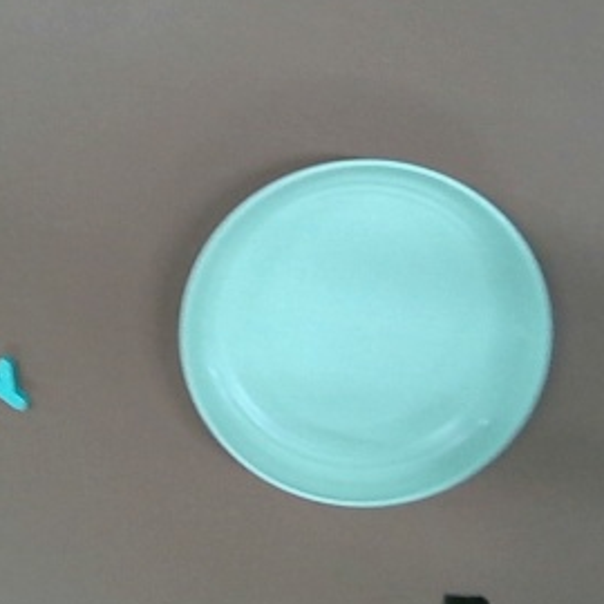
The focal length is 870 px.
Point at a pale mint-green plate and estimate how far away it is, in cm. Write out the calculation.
Pixel: (367, 327)
Endpoints: (180, 332), (551, 332)
Apparent size = 551 - 180 = 371 px
True size ≈ 20.0 cm
Depth = focal length * true size / apparent size = 870 * 20.0 / 371 = 46.9 cm
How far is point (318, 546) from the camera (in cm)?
53.6
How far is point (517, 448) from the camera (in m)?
0.508
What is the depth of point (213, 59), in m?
0.457
